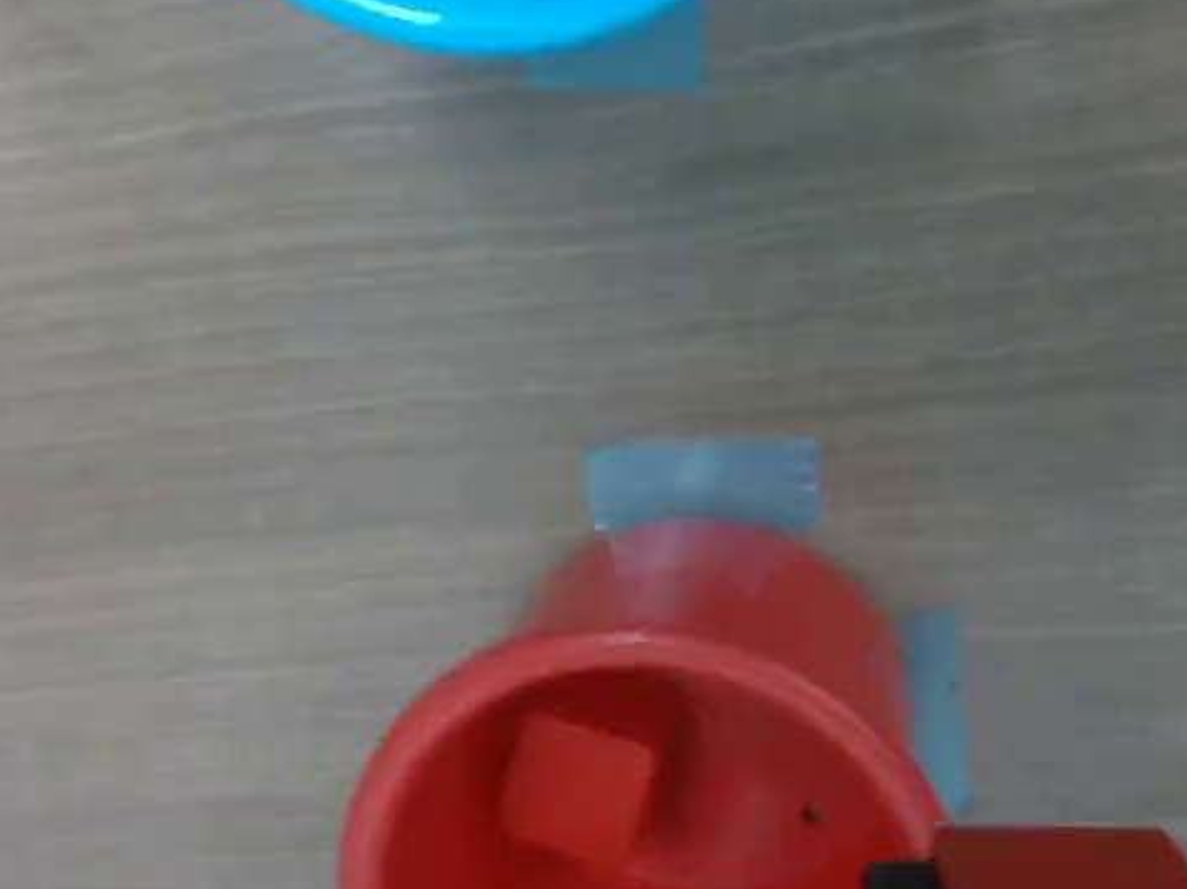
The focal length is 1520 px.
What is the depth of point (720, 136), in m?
0.270
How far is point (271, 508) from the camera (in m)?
0.299
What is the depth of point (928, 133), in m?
0.266
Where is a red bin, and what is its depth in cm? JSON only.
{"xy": [630, 815], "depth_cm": 27.3}
